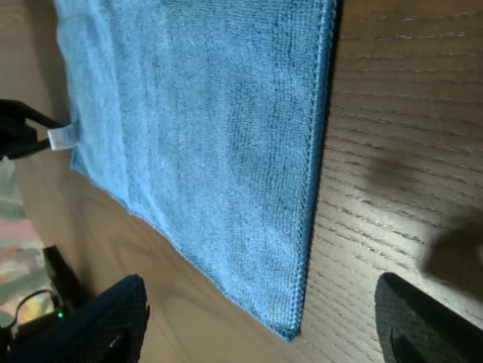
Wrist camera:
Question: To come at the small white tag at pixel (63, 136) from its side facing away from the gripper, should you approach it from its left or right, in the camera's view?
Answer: left

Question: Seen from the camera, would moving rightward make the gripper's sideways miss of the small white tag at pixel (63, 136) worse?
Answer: yes

